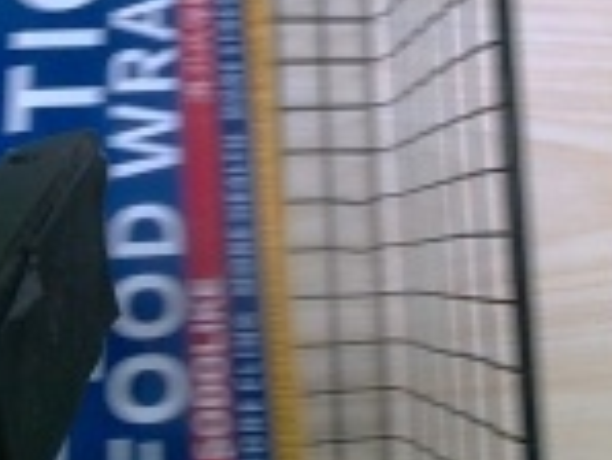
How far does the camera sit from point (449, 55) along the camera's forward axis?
0.835 ft

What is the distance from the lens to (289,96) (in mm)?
244

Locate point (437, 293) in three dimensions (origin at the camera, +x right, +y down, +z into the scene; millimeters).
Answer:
(36, 17, 251)

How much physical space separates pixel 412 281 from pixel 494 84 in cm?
6.2

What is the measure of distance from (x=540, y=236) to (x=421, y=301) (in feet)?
0.134

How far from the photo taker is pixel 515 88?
175 mm

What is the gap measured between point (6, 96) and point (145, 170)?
2.2 centimetres

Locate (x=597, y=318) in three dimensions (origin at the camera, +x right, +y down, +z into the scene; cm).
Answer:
(8.4, 2.5, 26.2)

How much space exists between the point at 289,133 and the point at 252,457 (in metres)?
0.131

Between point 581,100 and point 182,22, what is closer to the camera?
point 182,22

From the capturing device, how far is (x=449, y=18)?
10.04 inches

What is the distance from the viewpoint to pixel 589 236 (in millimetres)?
263

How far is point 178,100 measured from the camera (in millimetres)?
134

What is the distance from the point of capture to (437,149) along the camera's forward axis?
253 millimetres

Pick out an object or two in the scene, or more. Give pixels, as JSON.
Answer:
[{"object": "black wire basket", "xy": [437, 55]}]

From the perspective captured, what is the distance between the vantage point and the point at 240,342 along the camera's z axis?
0.128 m
